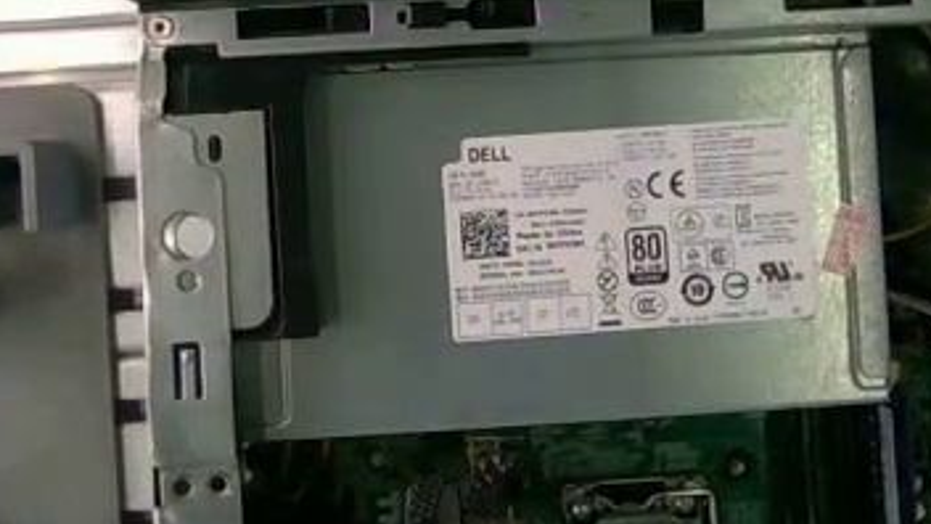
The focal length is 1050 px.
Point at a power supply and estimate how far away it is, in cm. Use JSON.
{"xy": [585, 260], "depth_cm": 22.0}
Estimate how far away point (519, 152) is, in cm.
22.0
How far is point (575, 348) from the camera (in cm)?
22.0
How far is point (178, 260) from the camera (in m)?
0.205
